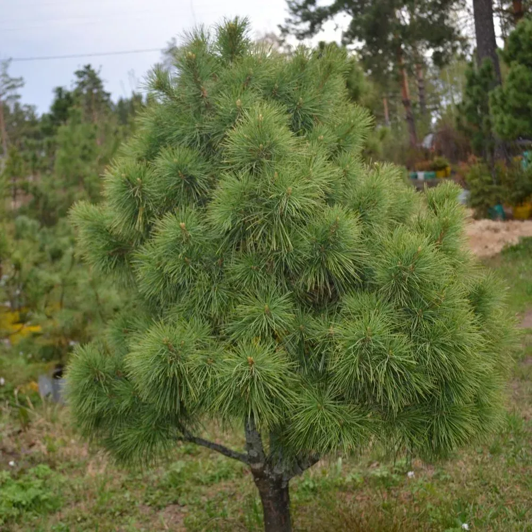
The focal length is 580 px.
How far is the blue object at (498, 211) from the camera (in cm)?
1034.4
